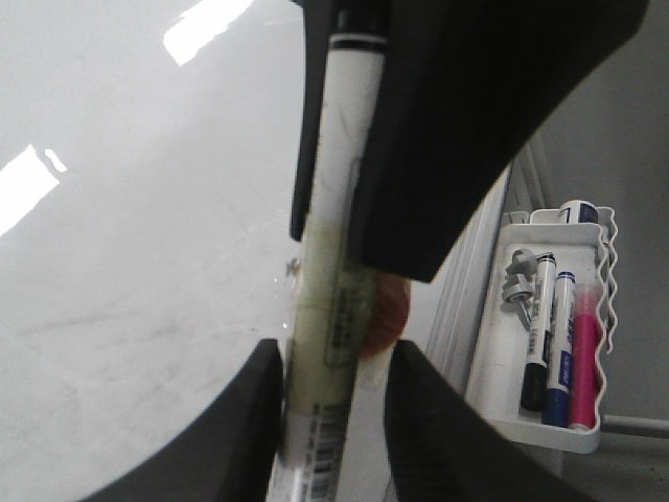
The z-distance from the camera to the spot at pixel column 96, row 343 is 7 in.
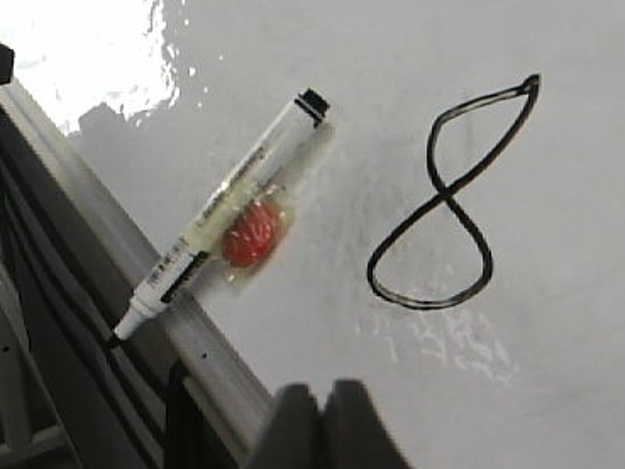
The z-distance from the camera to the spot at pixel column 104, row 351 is 24 in.
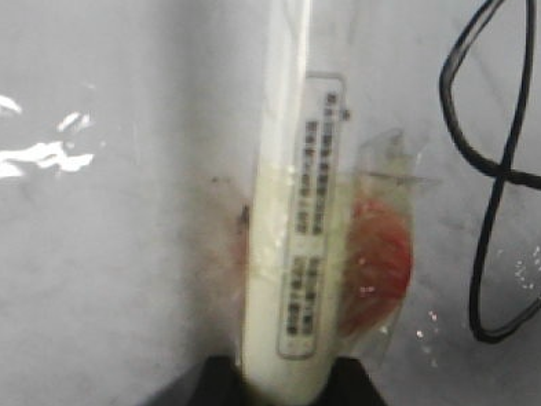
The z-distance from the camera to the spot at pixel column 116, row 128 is 4 in.
